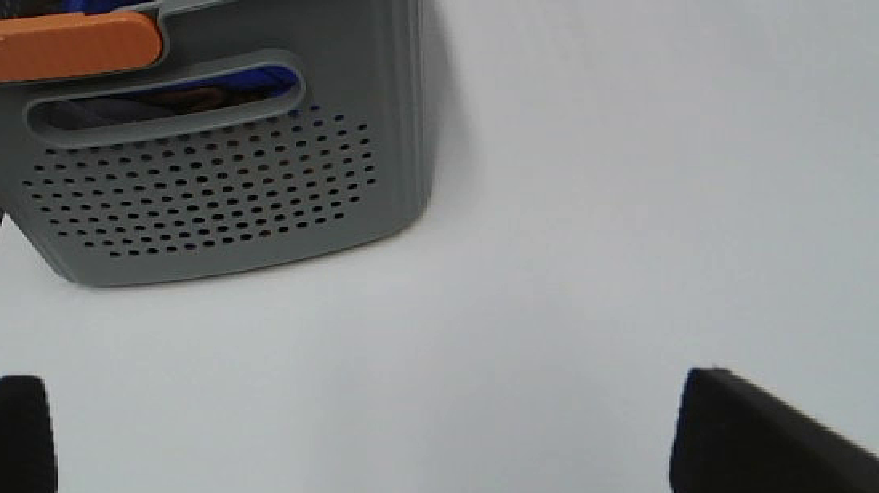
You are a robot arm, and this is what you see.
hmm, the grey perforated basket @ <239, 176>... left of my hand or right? Left.
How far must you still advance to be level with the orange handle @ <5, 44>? 21.0 cm.
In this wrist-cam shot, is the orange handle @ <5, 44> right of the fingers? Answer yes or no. No.
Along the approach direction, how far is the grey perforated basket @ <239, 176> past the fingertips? 27.1 cm.
